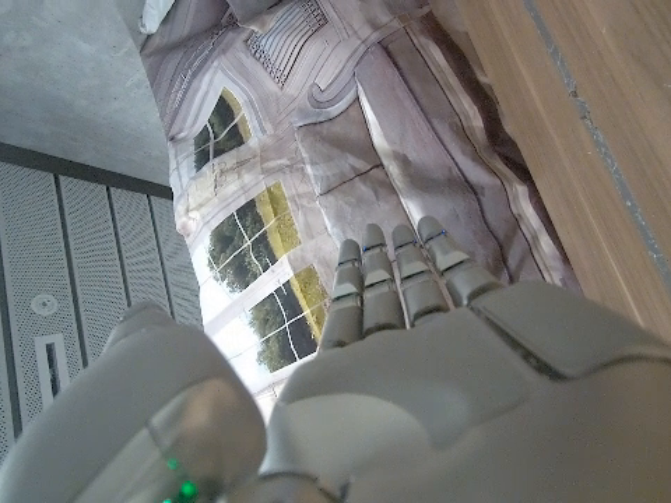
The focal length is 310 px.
Prompt: What distance separates the point at (84, 253) from the point at (176, 270)? Answer in m. Just the number.
Response: 0.40

Prompt: What distance separates the point at (76, 113) from the point at (155, 67)? Answer in m. Just the number.
Response: 0.49

Prompt: What distance separates the point at (151, 81) from the point at (295, 31)? Answer in m. Just the number.
Response: 0.59

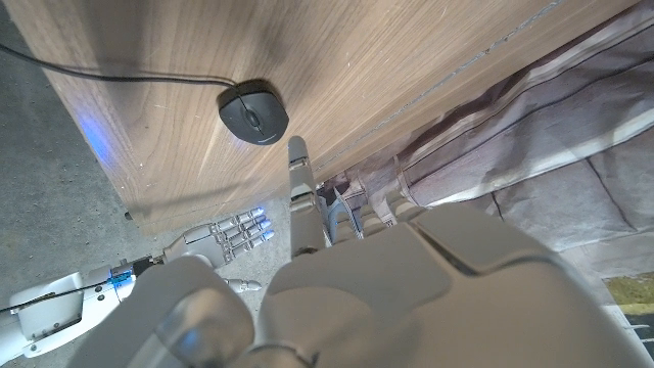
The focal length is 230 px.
Prompt: What distance separates the point at (266, 26) from the point at (575, 49)? Answer in m. Just the number.
Response: 0.64

Prompt: What distance separates the point at (136, 251) from the mouse at (252, 111)? Answer in m. Just the number.
Response: 0.82

Prompt: What distance separates the point at (75, 112) from the point at (511, 19)? Answer in m. Just the number.
Response: 0.45

